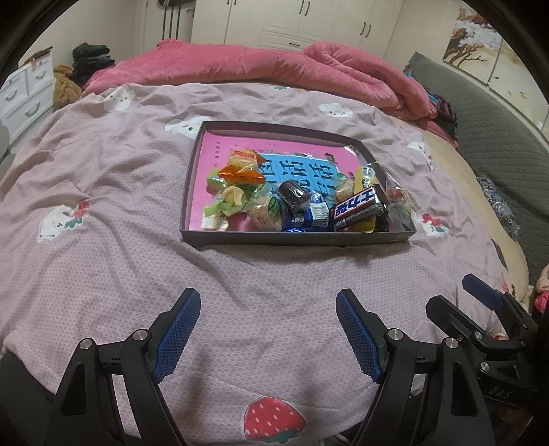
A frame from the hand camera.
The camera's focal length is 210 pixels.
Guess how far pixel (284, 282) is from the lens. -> 0.211 m
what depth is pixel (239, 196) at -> 0.224 m
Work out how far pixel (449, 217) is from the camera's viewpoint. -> 0.344 m
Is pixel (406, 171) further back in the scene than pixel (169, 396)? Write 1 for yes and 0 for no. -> 1
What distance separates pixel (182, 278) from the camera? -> 0.182 m
